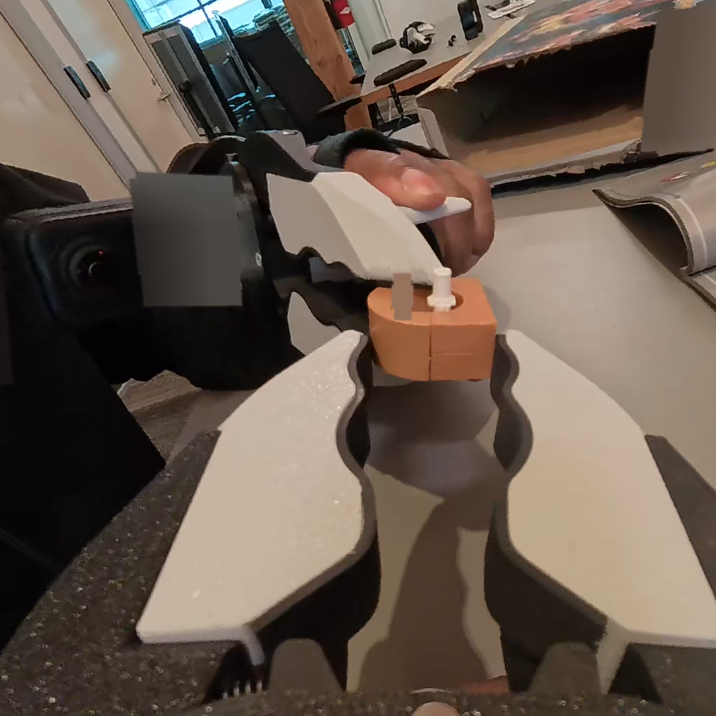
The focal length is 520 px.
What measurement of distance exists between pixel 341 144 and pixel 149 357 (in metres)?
0.281

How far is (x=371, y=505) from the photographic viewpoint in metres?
0.078

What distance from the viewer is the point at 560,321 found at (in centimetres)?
27.4

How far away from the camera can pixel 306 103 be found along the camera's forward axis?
7.355 feet

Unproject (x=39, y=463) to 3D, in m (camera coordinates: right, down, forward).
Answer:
(-0.151, 0.053, 0.283)

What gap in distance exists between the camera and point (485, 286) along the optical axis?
338 mm

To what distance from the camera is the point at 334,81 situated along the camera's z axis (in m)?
2.773

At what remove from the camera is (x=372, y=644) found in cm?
18.2

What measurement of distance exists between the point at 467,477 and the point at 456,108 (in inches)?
18.18

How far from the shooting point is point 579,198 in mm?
376

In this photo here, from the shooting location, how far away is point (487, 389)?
25.9cm

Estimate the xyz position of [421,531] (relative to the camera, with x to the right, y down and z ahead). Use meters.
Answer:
(0.028, 0.071, 0.210)

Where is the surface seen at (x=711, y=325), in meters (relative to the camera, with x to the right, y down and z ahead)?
(0.167, -0.015, 0.223)

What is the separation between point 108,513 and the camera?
0.998ft
